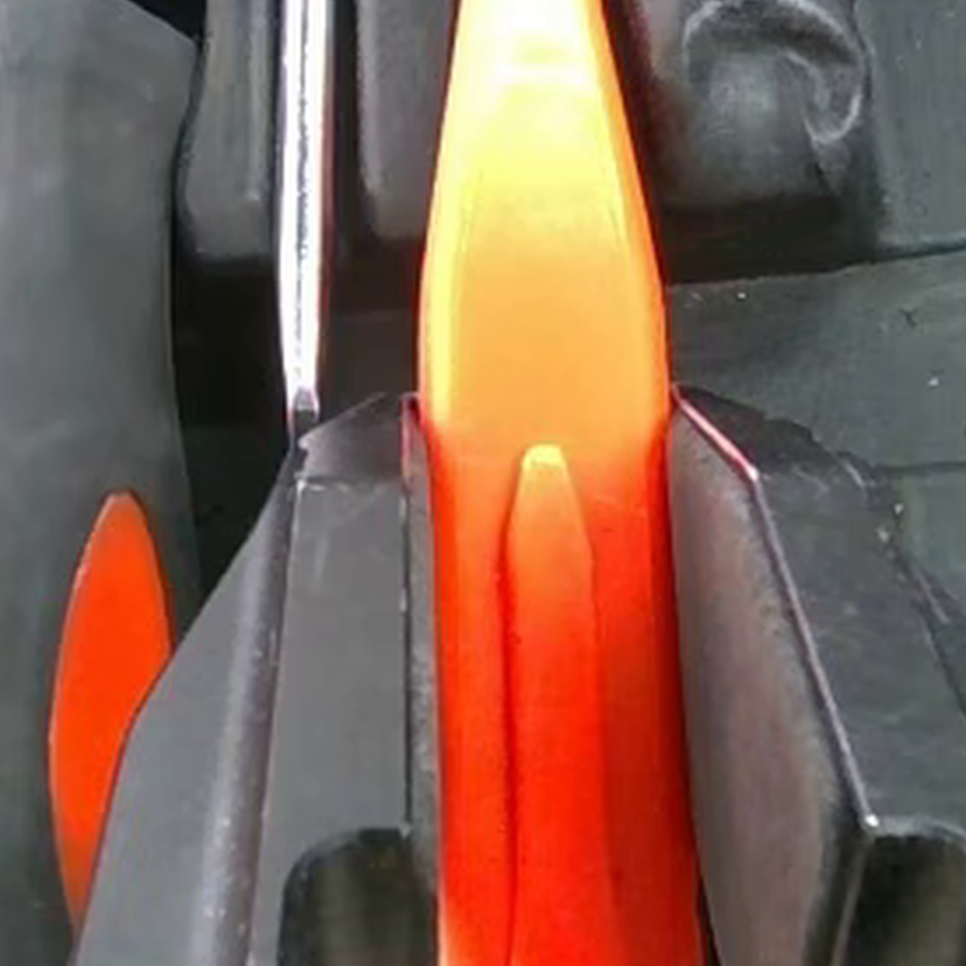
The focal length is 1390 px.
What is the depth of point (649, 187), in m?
0.11
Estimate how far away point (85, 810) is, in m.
0.10
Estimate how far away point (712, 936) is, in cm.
8.1
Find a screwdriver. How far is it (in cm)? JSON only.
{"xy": [572, 869], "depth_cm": 8.2}
